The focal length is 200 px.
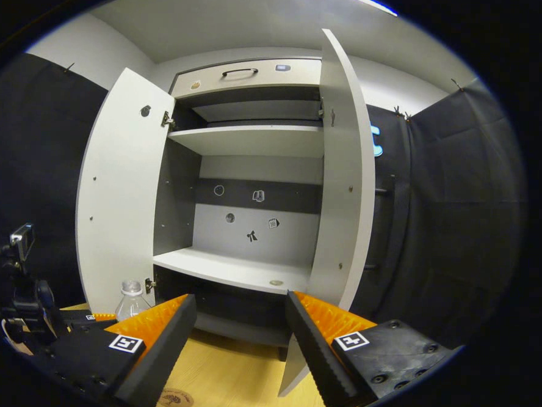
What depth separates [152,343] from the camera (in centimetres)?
6.0

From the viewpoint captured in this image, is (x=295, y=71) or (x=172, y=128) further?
(x=172, y=128)

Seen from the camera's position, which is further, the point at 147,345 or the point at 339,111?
the point at 339,111

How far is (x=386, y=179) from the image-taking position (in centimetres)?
97.2

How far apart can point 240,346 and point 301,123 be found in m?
0.979

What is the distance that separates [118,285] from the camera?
0.354m

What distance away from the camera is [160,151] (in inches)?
19.38

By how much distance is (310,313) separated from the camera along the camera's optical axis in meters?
0.108

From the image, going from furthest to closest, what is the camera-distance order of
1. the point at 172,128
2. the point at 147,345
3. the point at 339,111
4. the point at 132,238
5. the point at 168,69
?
the point at 168,69 → the point at 172,128 → the point at 132,238 → the point at 339,111 → the point at 147,345

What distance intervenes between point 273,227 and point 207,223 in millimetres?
255

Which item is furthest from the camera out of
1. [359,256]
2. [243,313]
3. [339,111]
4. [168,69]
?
[168,69]

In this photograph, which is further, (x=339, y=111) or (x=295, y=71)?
(x=295, y=71)

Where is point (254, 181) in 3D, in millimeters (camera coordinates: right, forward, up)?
(-59, 701, 92)

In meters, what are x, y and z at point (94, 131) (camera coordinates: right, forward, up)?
(-0.357, 0.254, 0.180)

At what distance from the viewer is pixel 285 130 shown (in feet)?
1.553

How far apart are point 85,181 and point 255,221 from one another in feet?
1.816

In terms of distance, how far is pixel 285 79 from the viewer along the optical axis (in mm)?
461

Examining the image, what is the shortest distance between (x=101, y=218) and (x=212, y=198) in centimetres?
43.8

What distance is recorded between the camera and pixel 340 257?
223 millimetres

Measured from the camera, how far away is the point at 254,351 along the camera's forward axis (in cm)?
49.6

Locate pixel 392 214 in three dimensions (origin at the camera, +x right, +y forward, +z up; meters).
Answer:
(0.693, 0.947, -0.060)

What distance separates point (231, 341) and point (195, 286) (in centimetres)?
32.6

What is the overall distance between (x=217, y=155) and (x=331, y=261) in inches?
24.87
